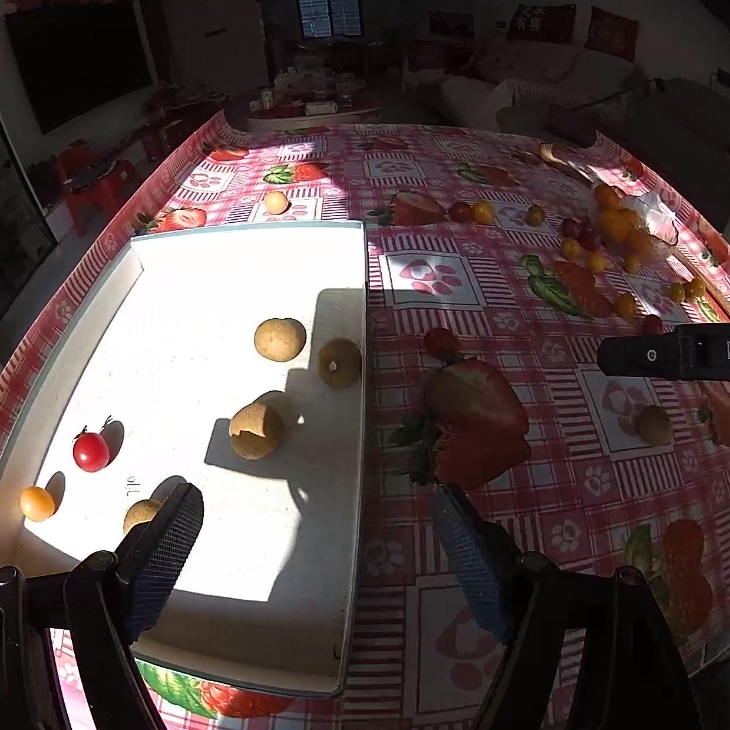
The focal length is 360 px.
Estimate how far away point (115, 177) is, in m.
1.524
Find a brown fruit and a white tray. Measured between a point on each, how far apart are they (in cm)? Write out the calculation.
Brown fruit: at (337, 358), depth ≈ 19.2 cm
White tray: at (158, 353), depth ≈ 23.4 cm
Gap in the image plane ≈ 12.1 cm
Depth gap = 23.4 - 19.2 = 4.2 cm
Straight-line distance = √(gap in the image plane² + depth gap²) = √(12.1² + 4.2²) = 12.8 cm
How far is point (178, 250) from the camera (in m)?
0.283
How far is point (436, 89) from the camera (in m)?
1.915
